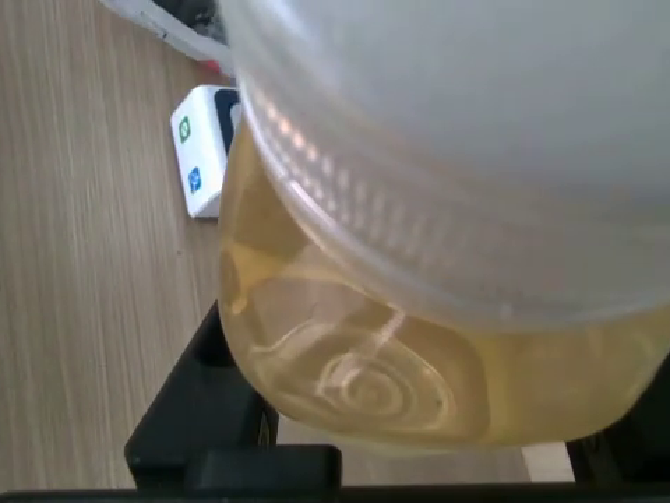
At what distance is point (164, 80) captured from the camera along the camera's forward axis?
40.7 centimetres

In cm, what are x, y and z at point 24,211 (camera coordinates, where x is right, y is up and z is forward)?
(-20.2, 2.6, 31.0)

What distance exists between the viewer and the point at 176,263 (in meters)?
0.36

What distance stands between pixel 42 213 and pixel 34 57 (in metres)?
0.12

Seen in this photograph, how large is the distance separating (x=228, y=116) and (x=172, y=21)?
0.309 feet

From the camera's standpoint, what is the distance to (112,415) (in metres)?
0.30

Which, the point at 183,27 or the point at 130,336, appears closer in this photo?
the point at 130,336

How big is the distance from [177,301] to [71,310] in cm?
6.8

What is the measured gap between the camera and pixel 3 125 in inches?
12.60

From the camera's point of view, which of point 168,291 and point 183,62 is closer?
point 168,291

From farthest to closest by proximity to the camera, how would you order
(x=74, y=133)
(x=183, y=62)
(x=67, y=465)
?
(x=183, y=62) → (x=74, y=133) → (x=67, y=465)

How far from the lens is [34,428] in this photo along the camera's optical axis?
0.899 feet

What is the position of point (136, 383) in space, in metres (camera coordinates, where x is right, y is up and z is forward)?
(-0.132, -0.088, 0.312)

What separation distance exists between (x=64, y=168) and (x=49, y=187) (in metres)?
0.02

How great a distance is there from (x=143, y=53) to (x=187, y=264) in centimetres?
19.3

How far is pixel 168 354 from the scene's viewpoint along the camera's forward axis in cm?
33.1

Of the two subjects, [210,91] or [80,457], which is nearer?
[80,457]

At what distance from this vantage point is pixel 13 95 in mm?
330

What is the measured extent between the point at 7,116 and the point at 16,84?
28 mm

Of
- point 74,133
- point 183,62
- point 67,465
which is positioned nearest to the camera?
point 67,465

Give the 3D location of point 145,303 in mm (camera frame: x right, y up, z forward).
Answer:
(-134, -37, 334)

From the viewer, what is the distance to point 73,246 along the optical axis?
31.9 cm

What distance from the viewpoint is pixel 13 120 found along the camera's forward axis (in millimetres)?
324
